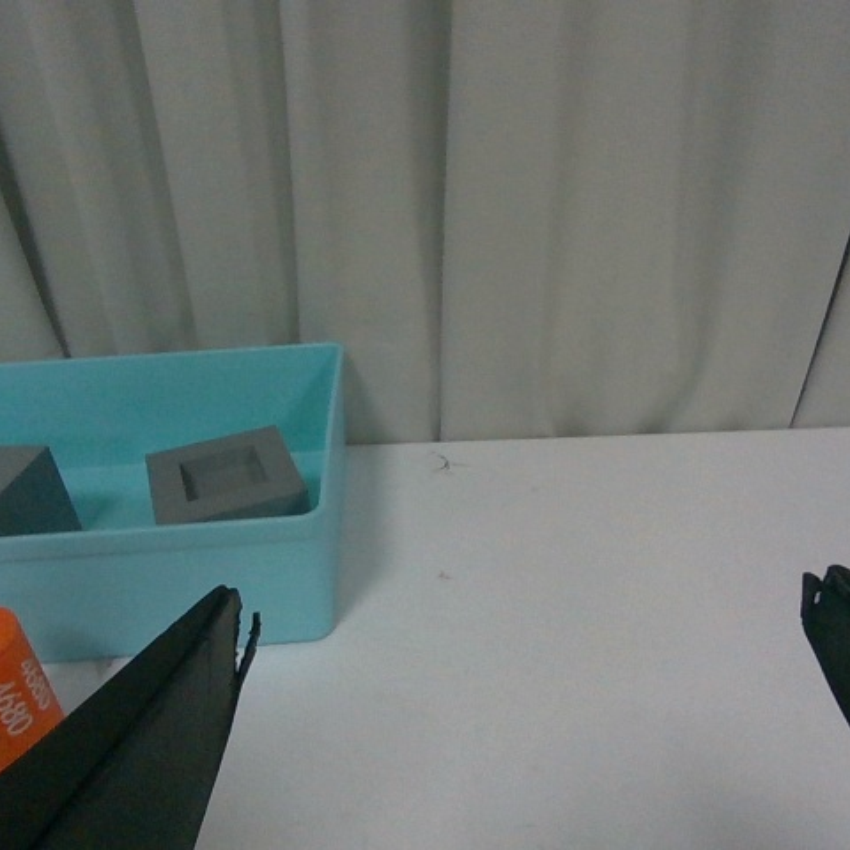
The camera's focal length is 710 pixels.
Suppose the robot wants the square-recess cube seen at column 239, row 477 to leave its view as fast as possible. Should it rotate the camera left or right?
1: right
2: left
1
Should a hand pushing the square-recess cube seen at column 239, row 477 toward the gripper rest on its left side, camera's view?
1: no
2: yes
2
